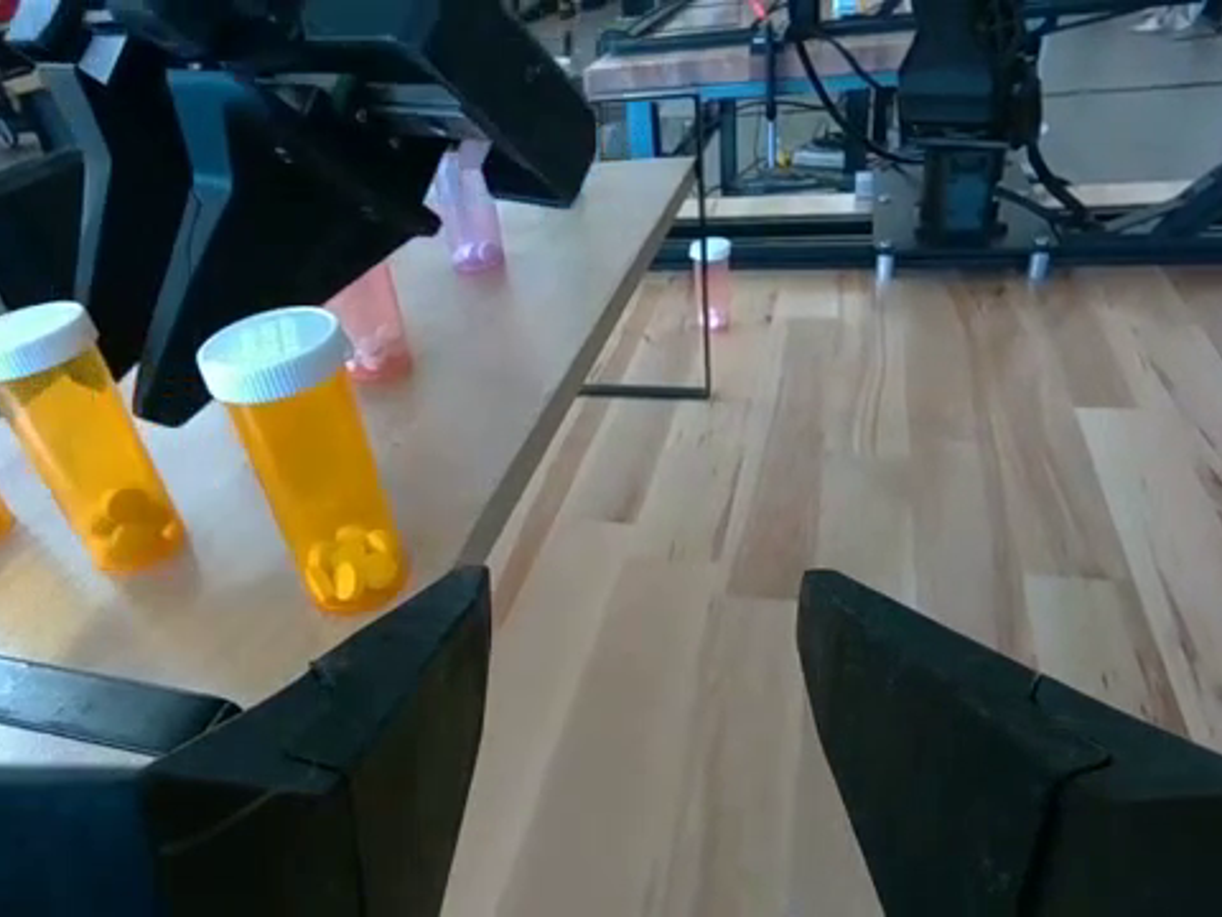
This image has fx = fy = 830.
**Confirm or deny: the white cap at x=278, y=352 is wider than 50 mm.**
no

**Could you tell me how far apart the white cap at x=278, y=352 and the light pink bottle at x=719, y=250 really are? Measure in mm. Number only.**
455

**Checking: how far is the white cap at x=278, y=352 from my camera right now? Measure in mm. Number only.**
156

